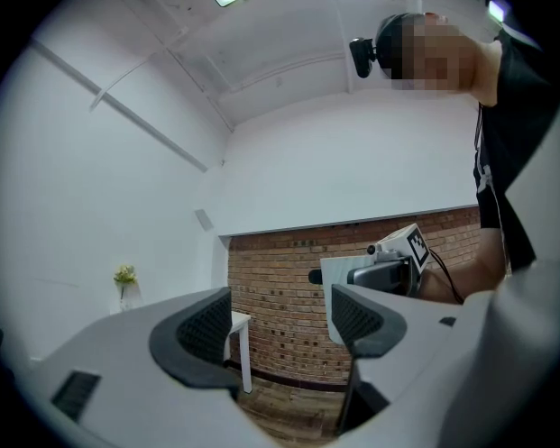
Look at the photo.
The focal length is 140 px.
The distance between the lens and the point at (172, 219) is 1.005m.
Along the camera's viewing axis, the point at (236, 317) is 0.850m out.
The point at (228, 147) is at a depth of 1.646m.
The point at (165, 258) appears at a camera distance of 0.901m.
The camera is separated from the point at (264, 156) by 1.355m.
